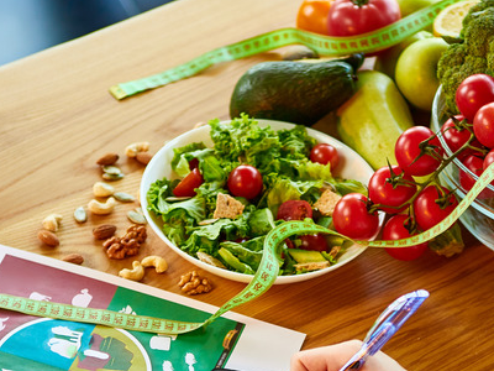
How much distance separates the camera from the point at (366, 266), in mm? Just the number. 1045
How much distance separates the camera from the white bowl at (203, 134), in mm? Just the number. 1116
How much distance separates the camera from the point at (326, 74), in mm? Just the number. 1129
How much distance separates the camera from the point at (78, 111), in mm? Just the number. 1160
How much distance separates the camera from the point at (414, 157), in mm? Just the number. 1020
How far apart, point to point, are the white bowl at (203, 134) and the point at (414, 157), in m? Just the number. 0.208
